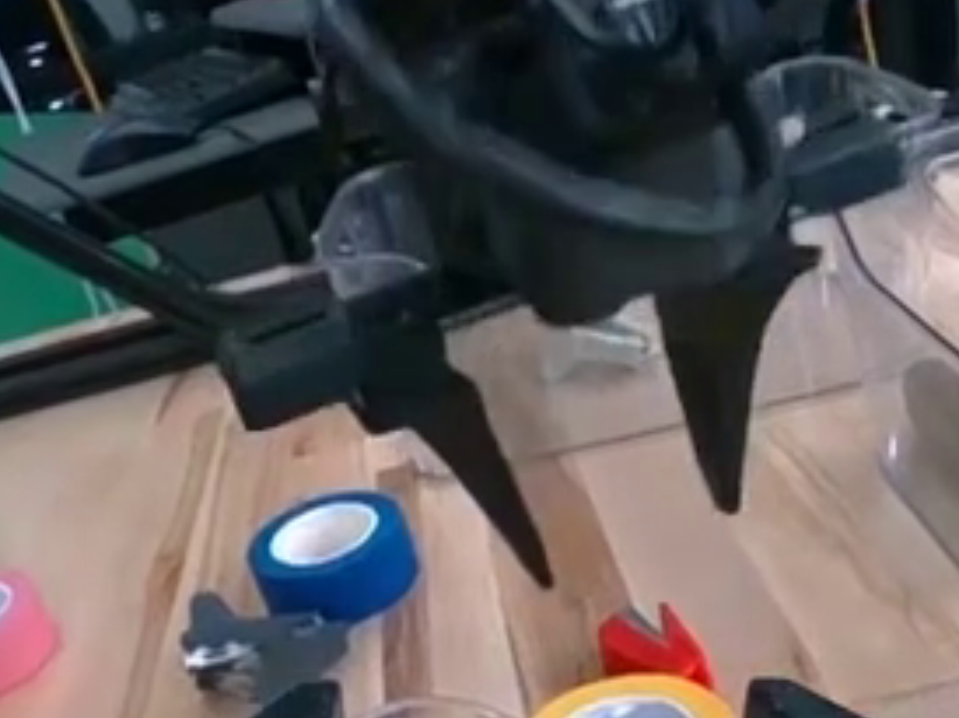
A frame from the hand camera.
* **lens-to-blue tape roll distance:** 44 cm.
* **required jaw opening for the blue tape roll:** 6 cm.
